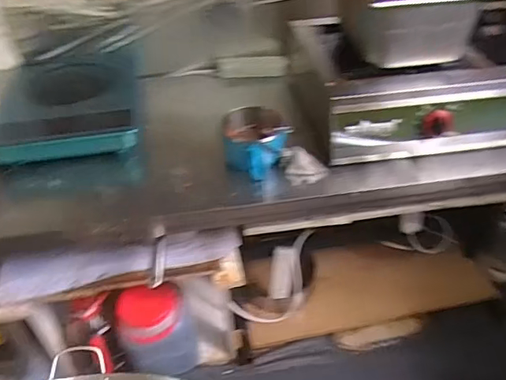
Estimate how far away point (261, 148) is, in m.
1.000
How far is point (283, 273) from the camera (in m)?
1.471
